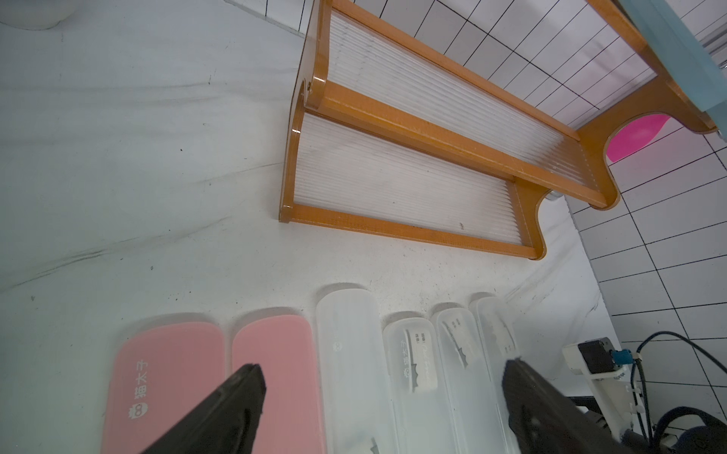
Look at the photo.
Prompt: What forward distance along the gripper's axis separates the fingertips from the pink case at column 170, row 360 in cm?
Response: About 8.1 cm.

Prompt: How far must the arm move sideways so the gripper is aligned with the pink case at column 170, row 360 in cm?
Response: Left 17.2 cm.

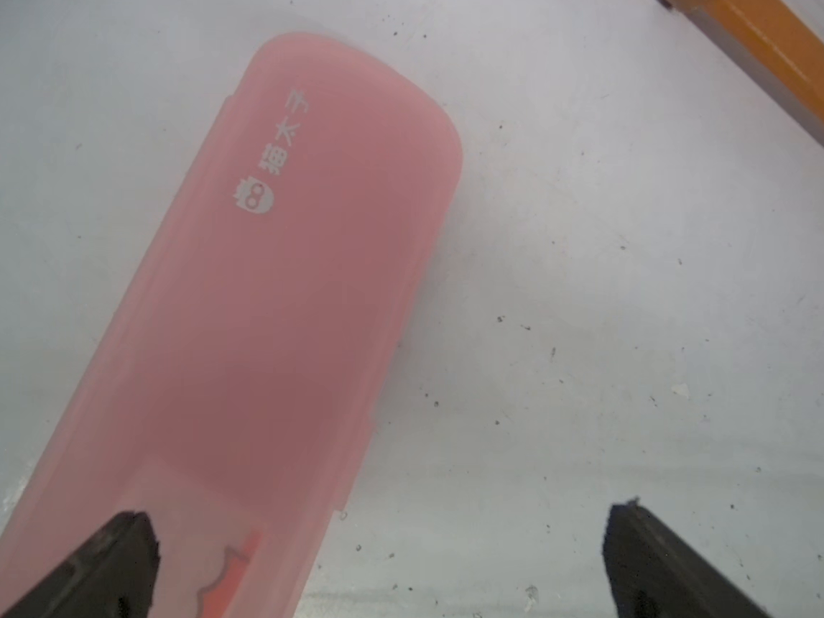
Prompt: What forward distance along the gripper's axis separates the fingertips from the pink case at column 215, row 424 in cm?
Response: About 4.3 cm.

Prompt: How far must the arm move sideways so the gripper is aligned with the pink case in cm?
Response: Left 4.4 cm.

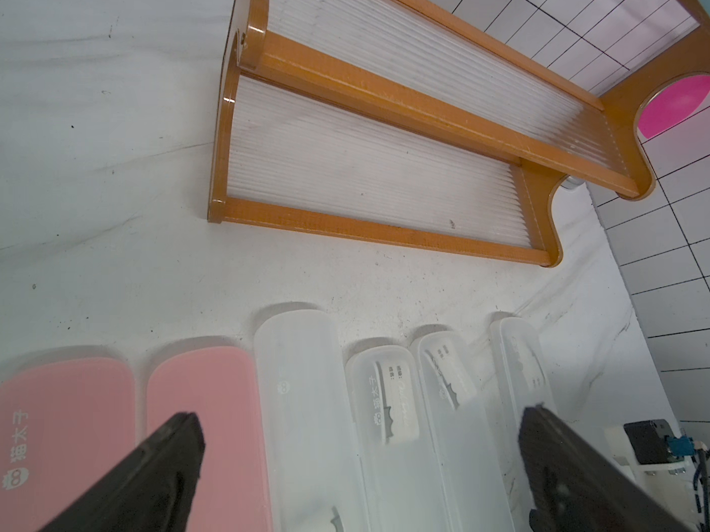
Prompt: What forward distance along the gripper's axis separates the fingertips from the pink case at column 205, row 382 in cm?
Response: About 11.6 cm.

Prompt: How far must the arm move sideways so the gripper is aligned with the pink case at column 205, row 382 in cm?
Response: Left 10.7 cm.

